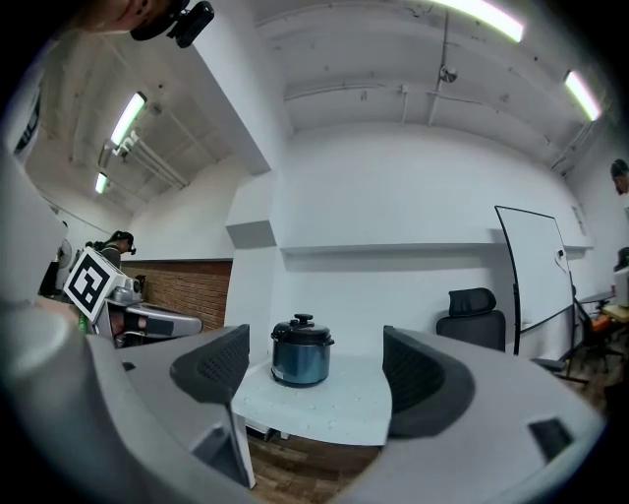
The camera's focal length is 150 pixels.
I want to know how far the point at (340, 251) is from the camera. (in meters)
1.073 m
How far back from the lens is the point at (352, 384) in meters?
0.481 m
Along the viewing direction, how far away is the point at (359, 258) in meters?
1.065 m
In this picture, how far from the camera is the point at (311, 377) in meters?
0.457 m
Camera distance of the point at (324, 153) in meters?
1.303 m
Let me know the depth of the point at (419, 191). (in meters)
0.954 m
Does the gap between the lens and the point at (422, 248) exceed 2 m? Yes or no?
no
